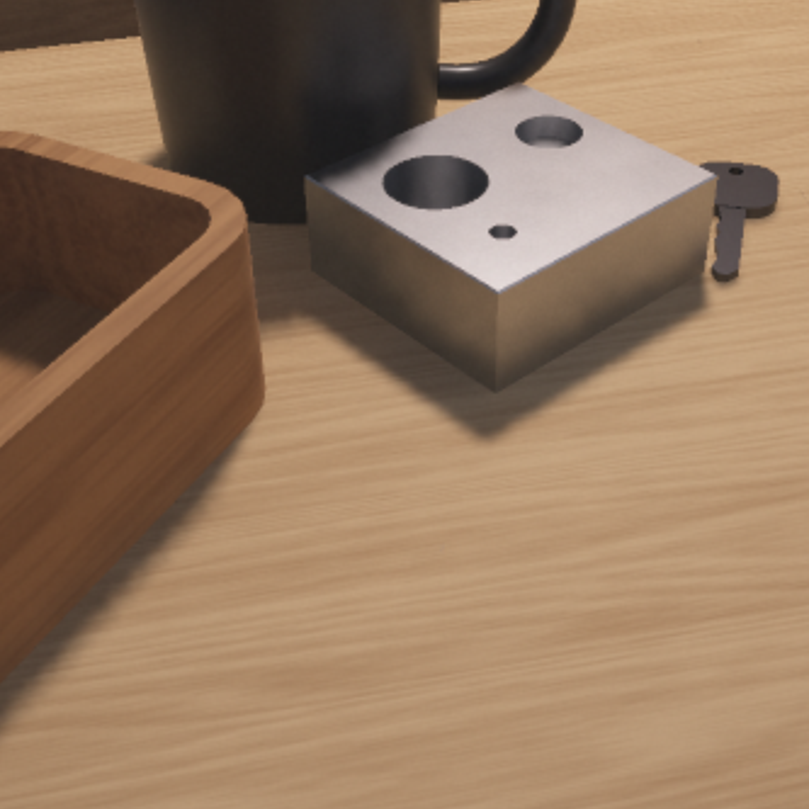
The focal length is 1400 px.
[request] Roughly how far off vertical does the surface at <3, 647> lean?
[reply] 0°
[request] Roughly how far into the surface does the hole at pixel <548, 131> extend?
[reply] 0.6 cm
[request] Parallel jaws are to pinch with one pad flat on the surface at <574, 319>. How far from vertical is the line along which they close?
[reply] 90°
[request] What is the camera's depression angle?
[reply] 39°
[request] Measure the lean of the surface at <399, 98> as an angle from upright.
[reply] 3°
